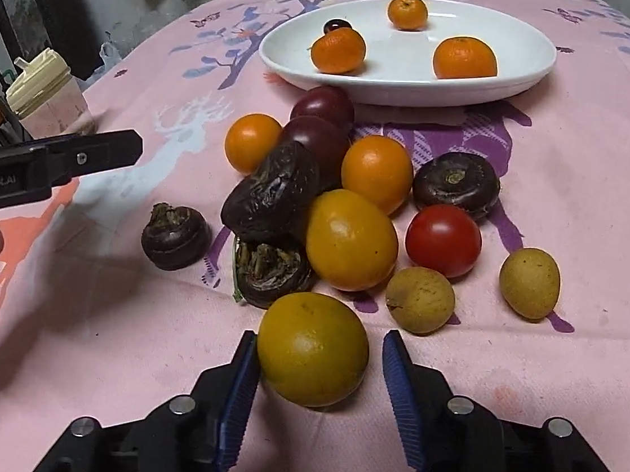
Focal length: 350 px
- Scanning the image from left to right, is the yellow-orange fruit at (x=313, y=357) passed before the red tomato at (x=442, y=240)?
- yes
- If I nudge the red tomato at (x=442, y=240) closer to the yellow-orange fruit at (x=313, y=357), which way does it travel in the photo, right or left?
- left
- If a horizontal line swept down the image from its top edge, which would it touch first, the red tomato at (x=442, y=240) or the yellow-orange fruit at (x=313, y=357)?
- the red tomato
